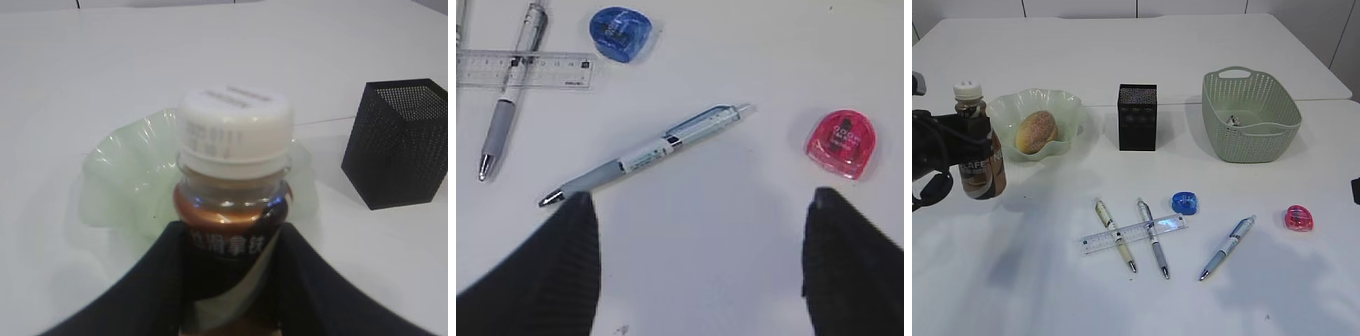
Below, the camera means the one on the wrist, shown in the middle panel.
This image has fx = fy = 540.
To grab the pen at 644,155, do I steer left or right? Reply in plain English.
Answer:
From what I can see, left.
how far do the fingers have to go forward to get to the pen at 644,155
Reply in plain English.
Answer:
The pen at 644,155 is 0.201 m ahead.
